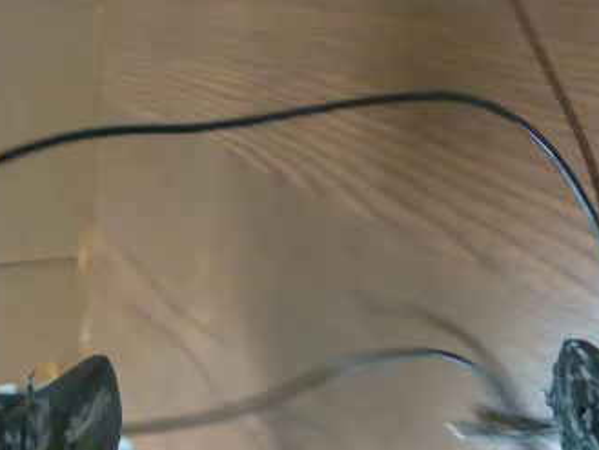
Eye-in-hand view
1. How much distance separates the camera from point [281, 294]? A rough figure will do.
around 52 cm
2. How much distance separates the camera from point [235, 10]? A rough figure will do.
around 55 cm
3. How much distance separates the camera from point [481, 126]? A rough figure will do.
around 34 cm
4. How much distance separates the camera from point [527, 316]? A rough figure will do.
around 33 cm
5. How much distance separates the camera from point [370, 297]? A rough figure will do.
around 43 cm
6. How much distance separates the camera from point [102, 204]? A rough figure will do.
around 87 cm
